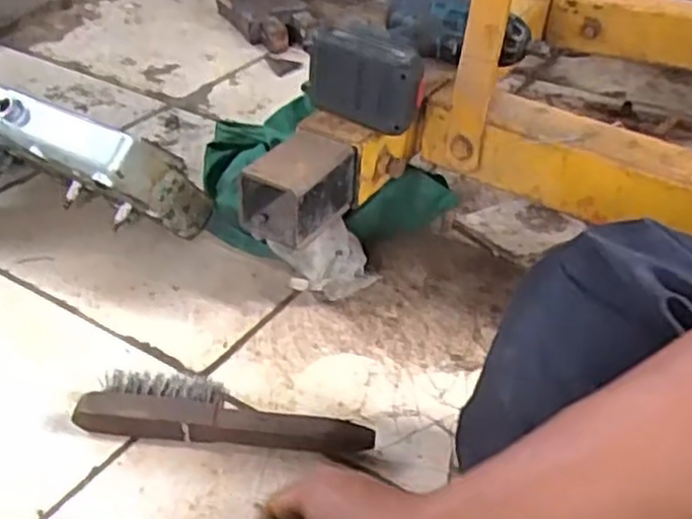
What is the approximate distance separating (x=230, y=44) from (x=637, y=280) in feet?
3.34

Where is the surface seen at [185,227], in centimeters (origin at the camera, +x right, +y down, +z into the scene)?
(-17.3, -3.5, 83.1)

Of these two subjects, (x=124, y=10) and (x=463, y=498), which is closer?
(x=463, y=498)

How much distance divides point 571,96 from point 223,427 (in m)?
0.85

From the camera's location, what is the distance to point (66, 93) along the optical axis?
1.12 metres

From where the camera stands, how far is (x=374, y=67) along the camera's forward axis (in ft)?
2.27

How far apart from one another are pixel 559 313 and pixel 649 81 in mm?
919

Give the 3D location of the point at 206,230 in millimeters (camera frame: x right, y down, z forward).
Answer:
(-156, -32, 859)

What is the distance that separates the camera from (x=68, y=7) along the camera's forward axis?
54.08 inches

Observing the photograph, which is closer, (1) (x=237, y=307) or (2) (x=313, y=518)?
(2) (x=313, y=518)

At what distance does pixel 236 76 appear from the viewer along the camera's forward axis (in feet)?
3.98

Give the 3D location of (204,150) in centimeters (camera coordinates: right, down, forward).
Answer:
(-18.9, -14.5, 102.1)

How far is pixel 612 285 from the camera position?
441 mm

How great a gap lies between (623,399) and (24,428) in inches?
18.88

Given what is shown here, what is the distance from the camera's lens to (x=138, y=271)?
806 mm

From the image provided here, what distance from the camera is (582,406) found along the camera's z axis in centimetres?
39.2

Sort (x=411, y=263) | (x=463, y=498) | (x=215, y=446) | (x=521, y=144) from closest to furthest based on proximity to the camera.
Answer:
(x=463, y=498), (x=215, y=446), (x=521, y=144), (x=411, y=263)

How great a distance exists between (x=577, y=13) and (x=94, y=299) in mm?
745

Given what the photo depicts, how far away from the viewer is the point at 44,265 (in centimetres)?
80.0

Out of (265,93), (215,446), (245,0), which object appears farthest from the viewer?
(245,0)

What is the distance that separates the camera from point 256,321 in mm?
754

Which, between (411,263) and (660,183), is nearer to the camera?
(660,183)

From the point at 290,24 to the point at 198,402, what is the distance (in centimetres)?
84.8
